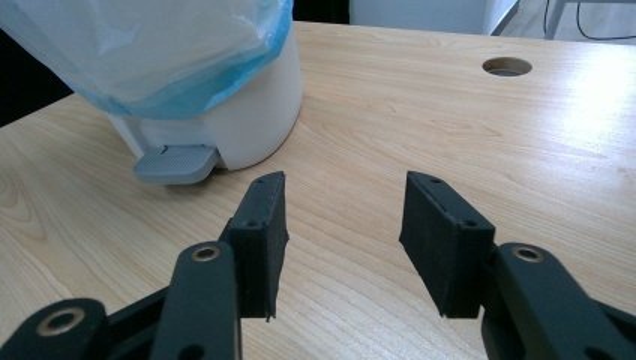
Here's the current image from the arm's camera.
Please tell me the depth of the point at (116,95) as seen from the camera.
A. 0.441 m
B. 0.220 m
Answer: B. 0.220 m
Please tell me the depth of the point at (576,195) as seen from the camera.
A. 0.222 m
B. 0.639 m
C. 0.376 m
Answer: A. 0.222 m
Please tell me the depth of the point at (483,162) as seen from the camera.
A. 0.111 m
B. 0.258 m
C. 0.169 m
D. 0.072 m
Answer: B. 0.258 m
